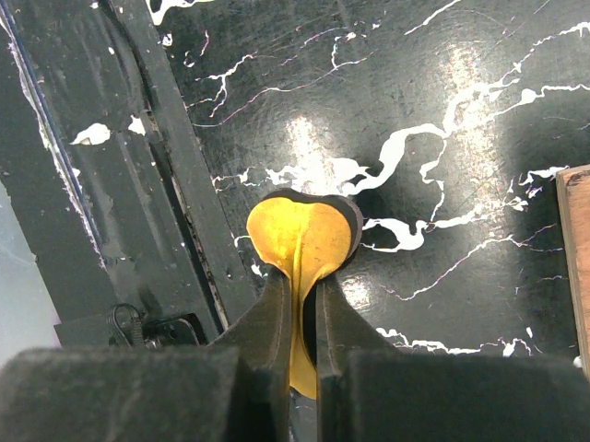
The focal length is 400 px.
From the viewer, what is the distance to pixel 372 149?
0.709 feet

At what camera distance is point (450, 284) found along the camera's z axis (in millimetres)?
219

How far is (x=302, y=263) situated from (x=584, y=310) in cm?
16.0

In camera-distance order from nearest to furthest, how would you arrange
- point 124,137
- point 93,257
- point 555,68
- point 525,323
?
point 555,68 → point 525,323 → point 124,137 → point 93,257

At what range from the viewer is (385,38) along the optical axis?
0.667ft

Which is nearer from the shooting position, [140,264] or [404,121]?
[404,121]

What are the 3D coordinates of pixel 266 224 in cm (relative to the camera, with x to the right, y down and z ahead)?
(-0.9, 0.1, 12.5)

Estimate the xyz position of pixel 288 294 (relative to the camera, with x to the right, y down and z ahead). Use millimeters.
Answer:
(-2, 21, 114)

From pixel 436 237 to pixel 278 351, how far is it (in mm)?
164

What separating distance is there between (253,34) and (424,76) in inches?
3.77

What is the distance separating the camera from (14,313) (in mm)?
307

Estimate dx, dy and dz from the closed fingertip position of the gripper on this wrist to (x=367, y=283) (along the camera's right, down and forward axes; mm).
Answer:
(44, 17, 82)

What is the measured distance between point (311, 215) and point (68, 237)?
0.740 ft

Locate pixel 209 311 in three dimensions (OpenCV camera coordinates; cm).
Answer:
(-5.6, 6.0, 26.7)

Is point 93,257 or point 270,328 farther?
point 93,257

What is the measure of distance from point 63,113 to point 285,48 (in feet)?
0.504

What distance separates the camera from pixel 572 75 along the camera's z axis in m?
0.185

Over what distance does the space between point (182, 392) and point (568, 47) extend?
8.90 inches

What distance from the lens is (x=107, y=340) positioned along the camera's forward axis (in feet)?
0.945

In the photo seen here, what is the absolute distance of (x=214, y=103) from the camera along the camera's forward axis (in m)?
0.235

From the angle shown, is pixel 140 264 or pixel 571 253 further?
pixel 140 264

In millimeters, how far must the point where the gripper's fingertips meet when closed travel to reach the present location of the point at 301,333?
40

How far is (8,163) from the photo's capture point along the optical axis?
0.919ft

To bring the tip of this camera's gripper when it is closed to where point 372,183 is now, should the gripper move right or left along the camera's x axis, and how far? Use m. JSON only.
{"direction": "right", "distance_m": 0.045}

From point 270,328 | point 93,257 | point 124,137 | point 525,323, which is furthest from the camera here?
point 93,257

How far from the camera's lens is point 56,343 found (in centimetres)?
30.3

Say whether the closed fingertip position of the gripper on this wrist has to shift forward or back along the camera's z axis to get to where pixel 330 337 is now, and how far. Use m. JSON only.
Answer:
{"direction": "back", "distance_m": 0.066}
